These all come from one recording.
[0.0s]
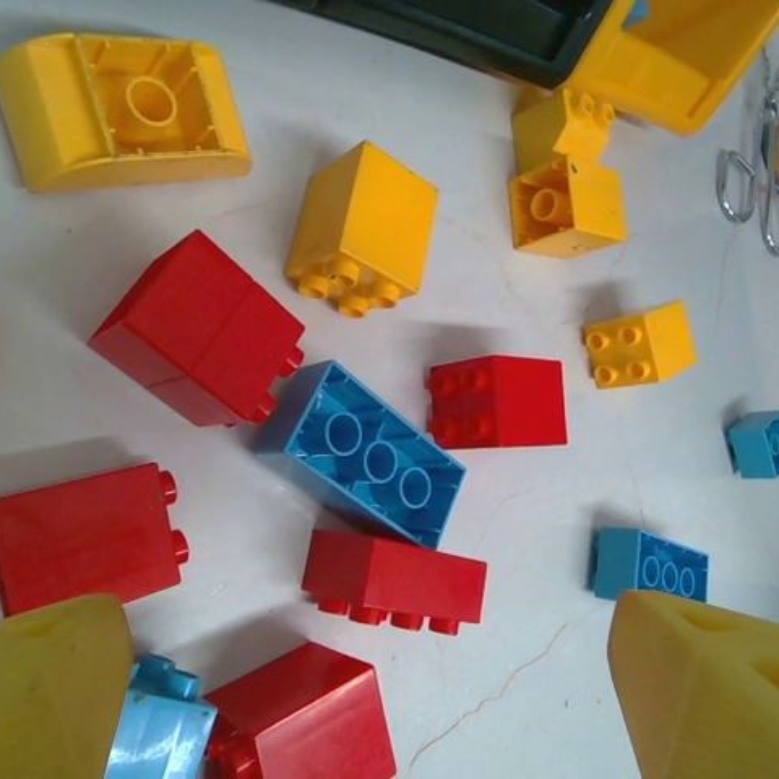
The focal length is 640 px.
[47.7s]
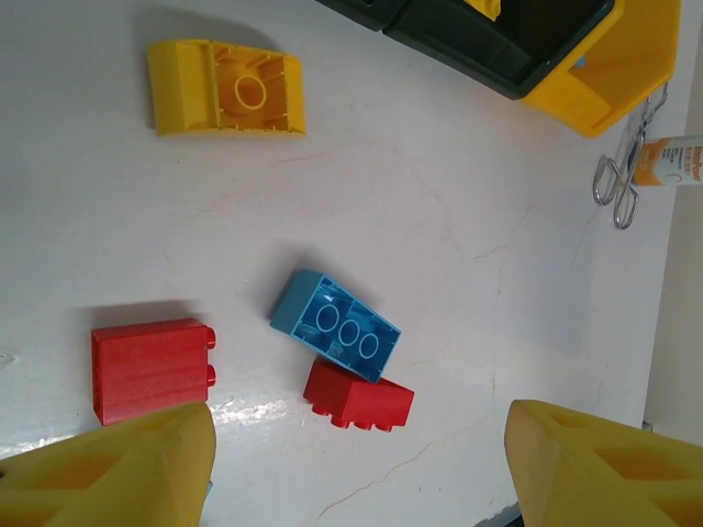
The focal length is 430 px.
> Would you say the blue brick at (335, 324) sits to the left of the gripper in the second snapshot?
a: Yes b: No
a: Yes
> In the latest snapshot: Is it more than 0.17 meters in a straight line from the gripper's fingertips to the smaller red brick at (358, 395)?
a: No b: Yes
a: No
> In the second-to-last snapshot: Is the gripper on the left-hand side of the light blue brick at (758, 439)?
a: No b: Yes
b: Yes
